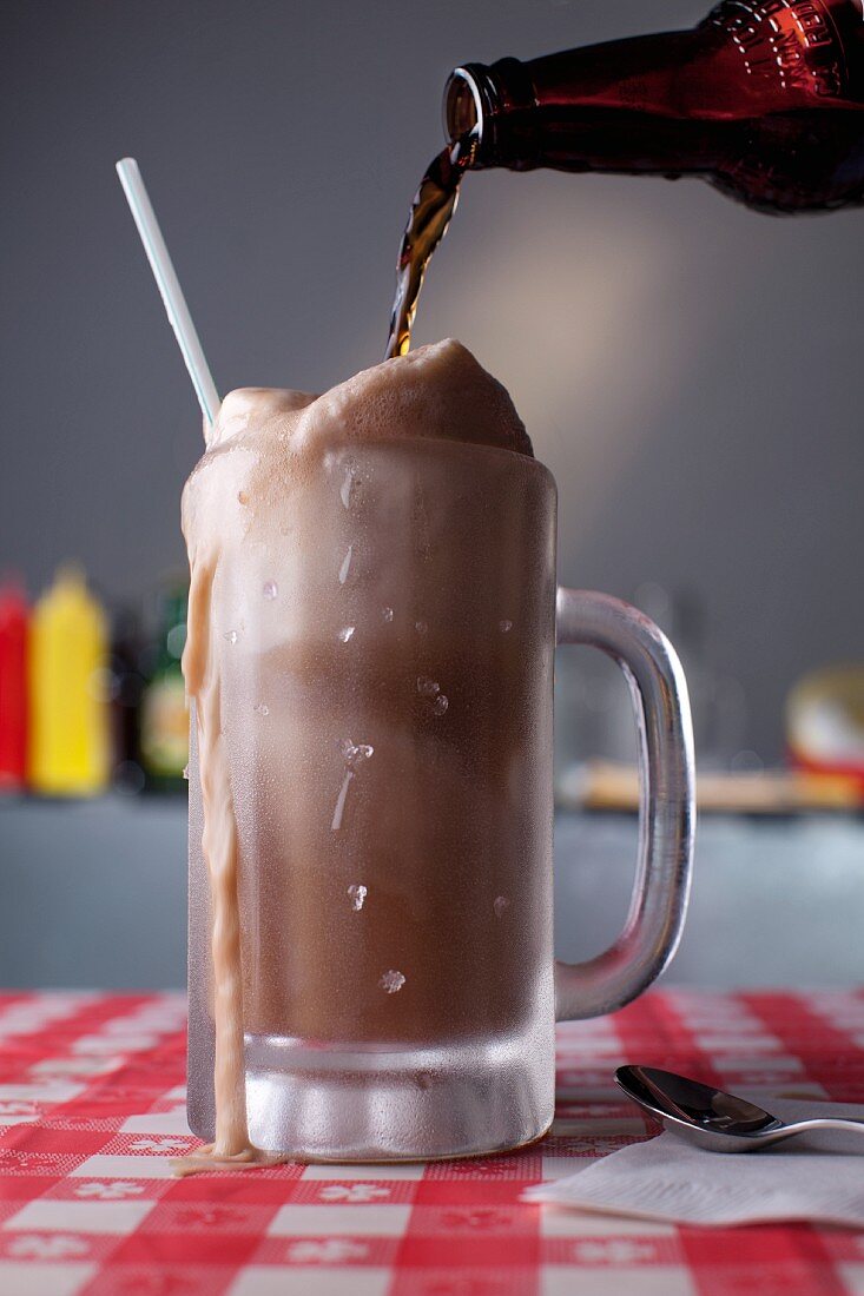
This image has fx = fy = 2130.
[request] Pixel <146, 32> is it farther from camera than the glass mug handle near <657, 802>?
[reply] Yes
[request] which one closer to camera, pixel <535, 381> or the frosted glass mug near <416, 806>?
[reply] The frosted glass mug near <416, 806> is in front.
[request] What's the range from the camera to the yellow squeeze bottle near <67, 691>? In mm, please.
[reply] Close to 1513 millimeters.
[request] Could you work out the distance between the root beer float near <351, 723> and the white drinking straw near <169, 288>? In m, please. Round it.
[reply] Looks like 0.14 meters.
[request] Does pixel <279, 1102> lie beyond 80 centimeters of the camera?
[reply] No
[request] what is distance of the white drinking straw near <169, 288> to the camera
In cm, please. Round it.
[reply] About 54 centimeters from the camera.
